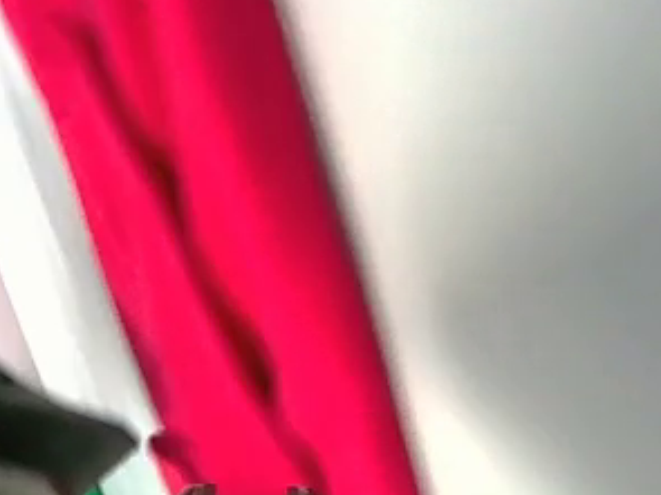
> Seen from the camera, which is farther off, the point at column 433, row 52 or the point at column 592, row 83?
point at column 433, row 52
> Depth of the point at column 543, row 101 from the viewer, in centimeters?
15.5
> Now determine: the point at column 644, row 144 or the point at column 525, row 171, which is farther from the camera?
point at column 525, row 171
> How far is the point at column 511, row 34 from me, looking through this camera, in centimeters?
15.7
> So how far away from us is the point at column 36, row 305 in this picture, in centimeters?
66.8
> distance from the point at column 511, row 34 to the point at column 592, row 83, in centimeters?
1.9
